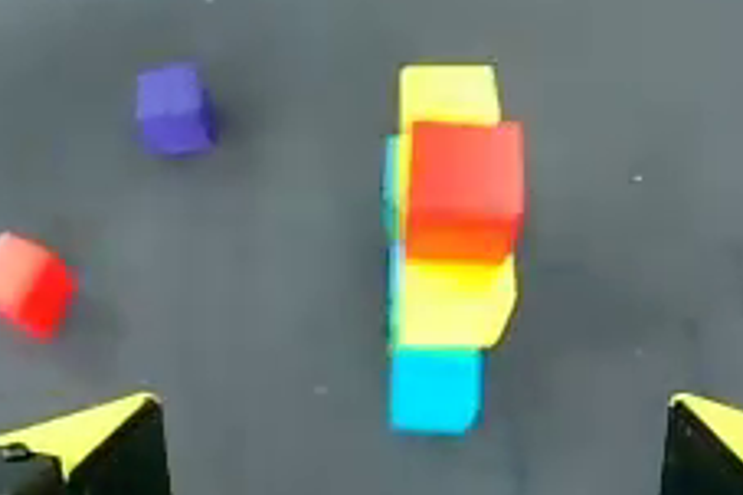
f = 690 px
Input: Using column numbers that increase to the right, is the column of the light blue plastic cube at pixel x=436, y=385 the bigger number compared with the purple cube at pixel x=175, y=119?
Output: yes
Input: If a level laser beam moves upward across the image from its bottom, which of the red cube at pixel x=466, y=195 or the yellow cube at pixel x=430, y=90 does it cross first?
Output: the red cube
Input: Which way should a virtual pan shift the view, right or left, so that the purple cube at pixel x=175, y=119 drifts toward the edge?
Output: right
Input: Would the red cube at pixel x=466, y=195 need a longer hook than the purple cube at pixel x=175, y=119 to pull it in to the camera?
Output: no
